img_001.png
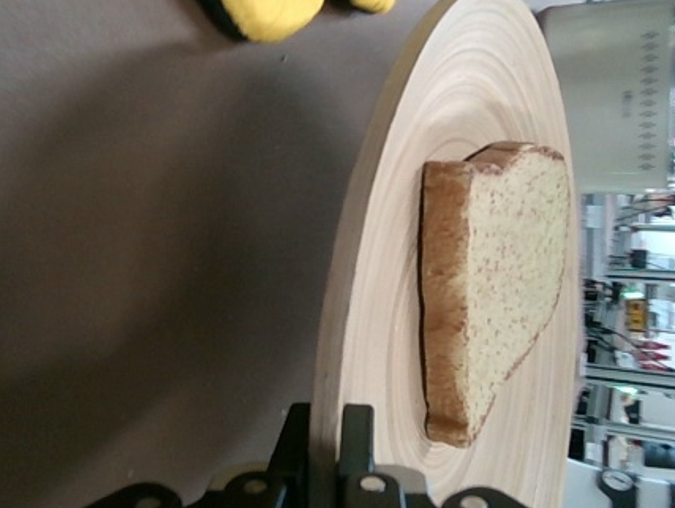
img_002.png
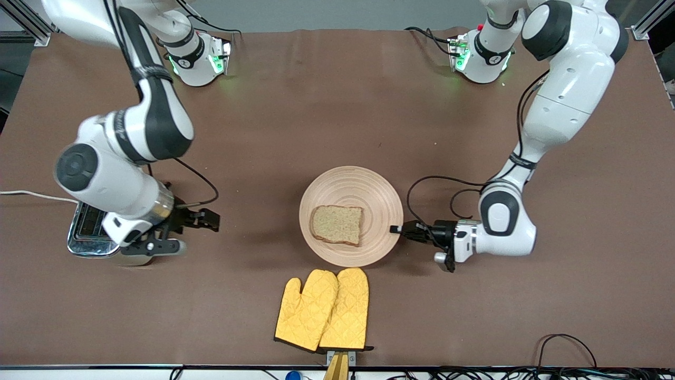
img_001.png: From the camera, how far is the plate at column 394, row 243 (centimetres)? 20.3 cm
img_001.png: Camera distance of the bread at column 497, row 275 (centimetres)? 24.4 cm
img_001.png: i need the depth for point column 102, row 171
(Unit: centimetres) 19.1 cm
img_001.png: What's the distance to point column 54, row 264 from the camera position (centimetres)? 17.8 cm
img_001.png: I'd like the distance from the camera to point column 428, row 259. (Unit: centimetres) 22.1 cm
